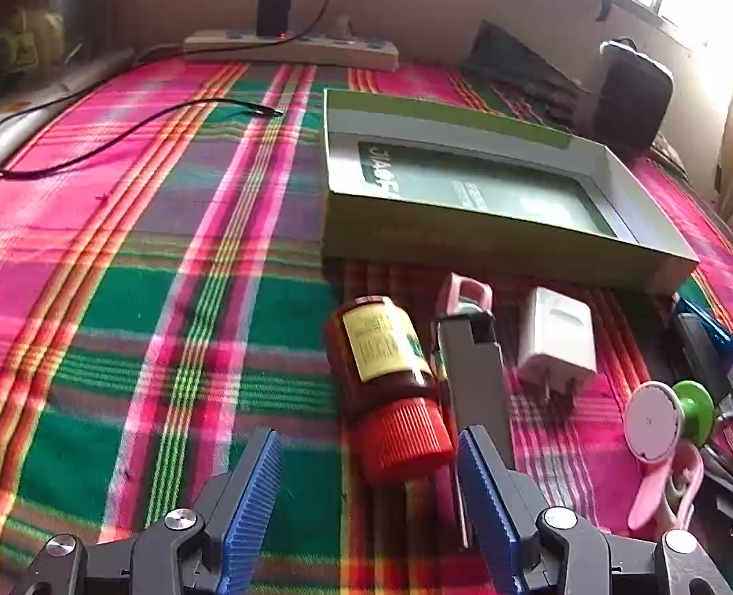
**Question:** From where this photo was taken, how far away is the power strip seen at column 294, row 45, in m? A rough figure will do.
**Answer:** 0.42 metres.

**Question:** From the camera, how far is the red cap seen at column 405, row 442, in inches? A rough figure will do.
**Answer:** 4 inches.

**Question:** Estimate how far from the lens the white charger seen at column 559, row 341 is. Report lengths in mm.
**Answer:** 160 millimetres.

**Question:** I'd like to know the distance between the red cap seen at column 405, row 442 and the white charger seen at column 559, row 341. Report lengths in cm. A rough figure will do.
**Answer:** 9 centimetres.

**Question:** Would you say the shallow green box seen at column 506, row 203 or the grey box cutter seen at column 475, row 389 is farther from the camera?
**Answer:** The shallow green box.

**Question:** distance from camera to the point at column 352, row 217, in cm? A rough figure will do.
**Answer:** 18 centimetres.

